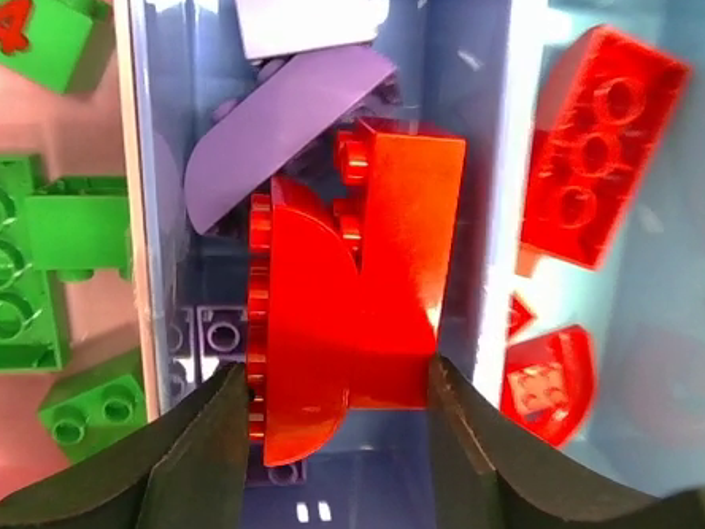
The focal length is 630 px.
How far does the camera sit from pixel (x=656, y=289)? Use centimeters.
~19.6 centimeters.
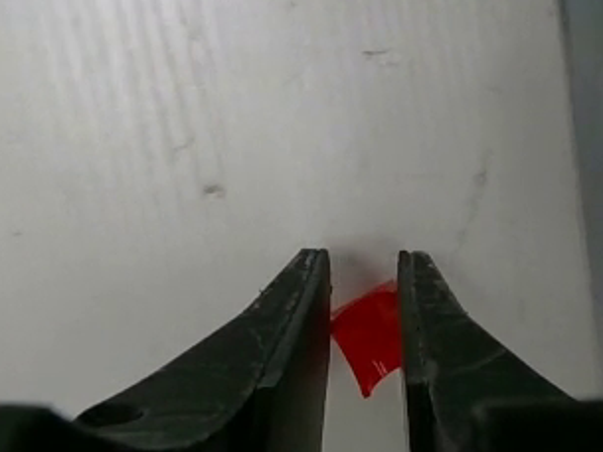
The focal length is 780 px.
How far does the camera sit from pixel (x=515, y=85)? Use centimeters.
~14.8 centimeters.
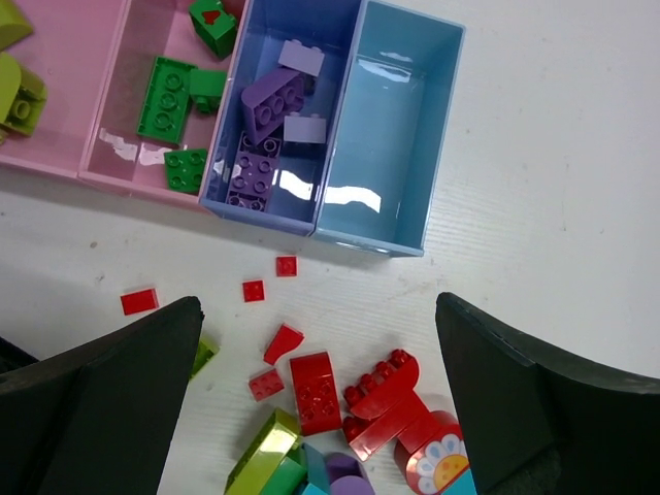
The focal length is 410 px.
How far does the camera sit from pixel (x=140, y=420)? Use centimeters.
~10.2 centimeters.
